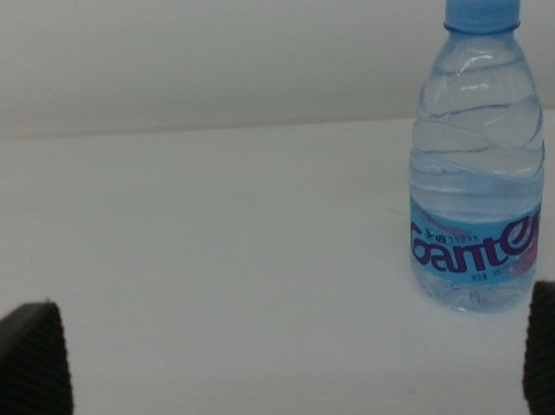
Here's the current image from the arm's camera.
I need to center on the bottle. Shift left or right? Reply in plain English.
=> Easy: right.
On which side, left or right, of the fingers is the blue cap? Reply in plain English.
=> I'm going with right.
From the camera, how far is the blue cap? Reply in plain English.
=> The camera is 12.1 inches from the blue cap.
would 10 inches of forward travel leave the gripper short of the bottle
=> No.
